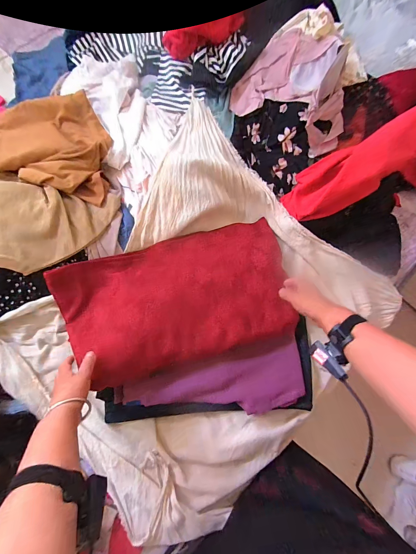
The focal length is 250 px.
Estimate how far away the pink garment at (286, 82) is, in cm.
65.6
